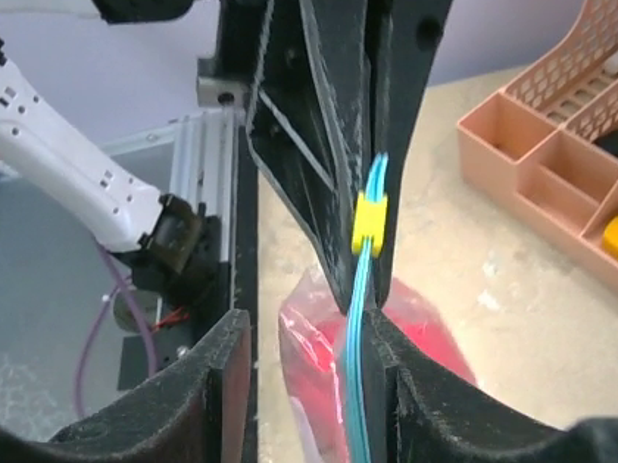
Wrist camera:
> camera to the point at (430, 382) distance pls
9.3 centimeters
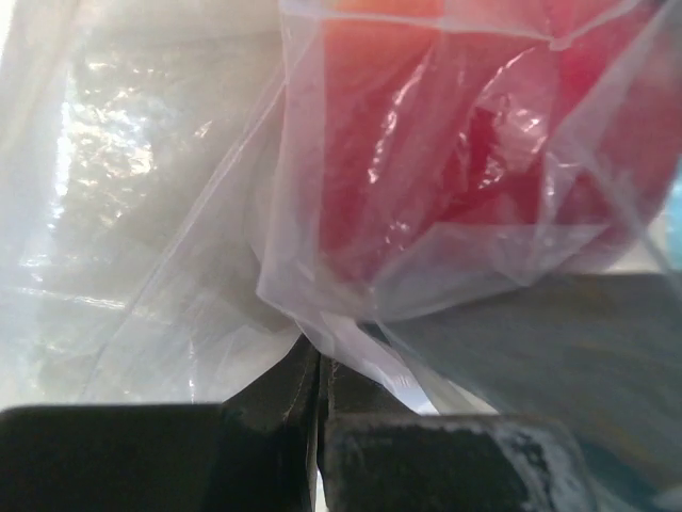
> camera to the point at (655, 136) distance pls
11.9 centimeters
